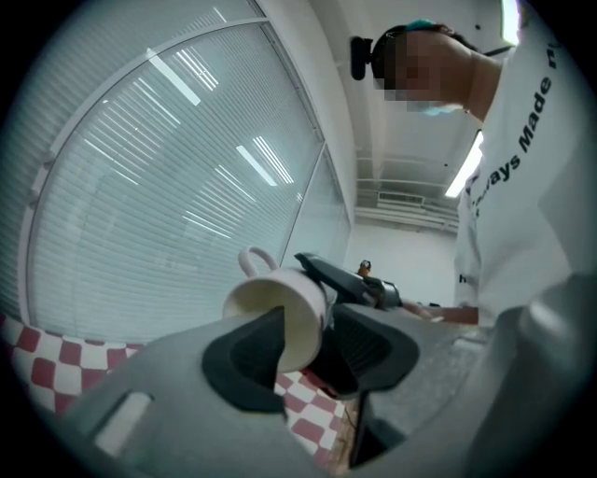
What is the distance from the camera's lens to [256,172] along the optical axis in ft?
2.089

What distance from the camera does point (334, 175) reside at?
1.627 metres

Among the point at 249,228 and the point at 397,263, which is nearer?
the point at 249,228

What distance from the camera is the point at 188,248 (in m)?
0.423

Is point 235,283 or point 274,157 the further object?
point 274,157

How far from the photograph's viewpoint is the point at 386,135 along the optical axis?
1.752 meters

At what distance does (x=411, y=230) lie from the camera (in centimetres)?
285.8

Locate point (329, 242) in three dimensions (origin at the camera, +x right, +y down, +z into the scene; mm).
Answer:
(347, 54, 1838)

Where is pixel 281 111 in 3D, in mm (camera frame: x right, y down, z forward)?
(-133, -758, 670)

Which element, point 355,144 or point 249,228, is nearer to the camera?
point 249,228

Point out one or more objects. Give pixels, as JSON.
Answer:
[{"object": "cup", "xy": [274, 304]}]

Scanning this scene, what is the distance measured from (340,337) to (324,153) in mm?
1484

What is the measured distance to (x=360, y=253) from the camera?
117.63 inches

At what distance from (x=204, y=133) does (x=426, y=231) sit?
13.289ft

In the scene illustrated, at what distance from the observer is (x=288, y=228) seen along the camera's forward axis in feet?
3.149

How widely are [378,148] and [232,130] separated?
7.935 ft

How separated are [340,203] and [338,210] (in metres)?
0.125

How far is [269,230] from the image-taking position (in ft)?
2.588
